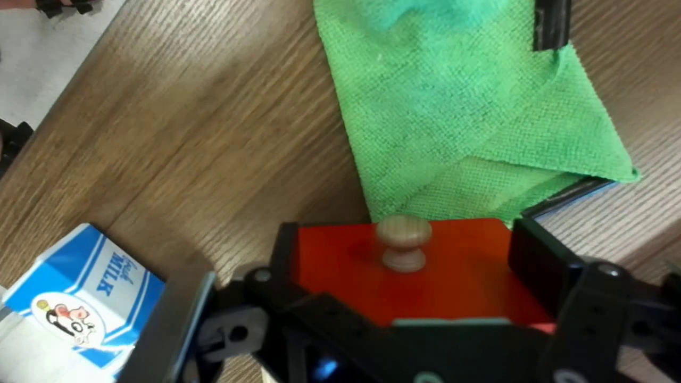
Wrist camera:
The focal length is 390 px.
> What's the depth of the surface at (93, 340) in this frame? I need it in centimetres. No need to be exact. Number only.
21
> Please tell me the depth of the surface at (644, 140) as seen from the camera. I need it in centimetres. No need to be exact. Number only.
20
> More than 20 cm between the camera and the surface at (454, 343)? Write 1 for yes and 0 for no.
0
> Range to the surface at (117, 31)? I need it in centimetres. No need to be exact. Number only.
19
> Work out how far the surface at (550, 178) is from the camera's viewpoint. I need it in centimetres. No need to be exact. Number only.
20
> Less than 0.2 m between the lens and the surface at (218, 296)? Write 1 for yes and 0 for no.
1
